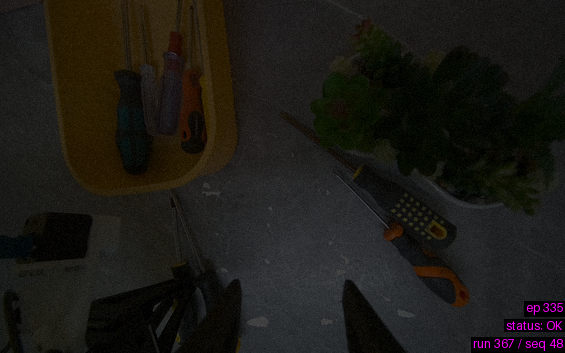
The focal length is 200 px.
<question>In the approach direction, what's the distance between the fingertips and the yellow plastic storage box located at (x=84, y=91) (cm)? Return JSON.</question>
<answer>{"value_cm": 16.6}</answer>
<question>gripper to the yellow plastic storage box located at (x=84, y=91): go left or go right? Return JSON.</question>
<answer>{"value": "left"}</answer>
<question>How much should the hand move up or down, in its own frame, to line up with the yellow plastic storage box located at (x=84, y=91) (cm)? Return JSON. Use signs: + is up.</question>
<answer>{"up_cm": 6.9}</answer>
